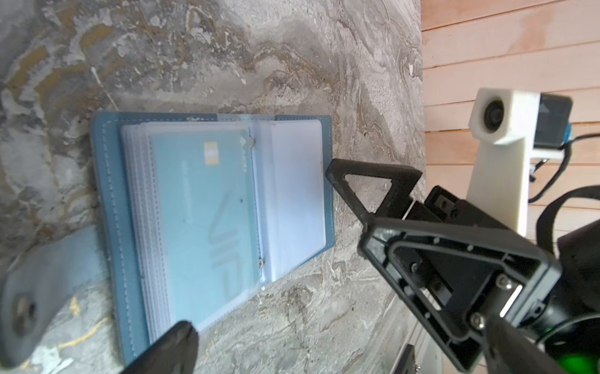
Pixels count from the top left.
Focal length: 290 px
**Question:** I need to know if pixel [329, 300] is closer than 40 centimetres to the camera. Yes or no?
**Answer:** yes

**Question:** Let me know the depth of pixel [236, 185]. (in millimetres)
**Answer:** 165 millimetres

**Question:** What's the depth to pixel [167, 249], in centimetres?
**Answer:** 13.7 centimetres

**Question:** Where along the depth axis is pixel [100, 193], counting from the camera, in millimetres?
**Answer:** 126 millimetres

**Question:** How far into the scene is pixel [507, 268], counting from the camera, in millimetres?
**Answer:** 123 millimetres

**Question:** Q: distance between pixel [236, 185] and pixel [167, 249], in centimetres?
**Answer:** 4.4 centimetres

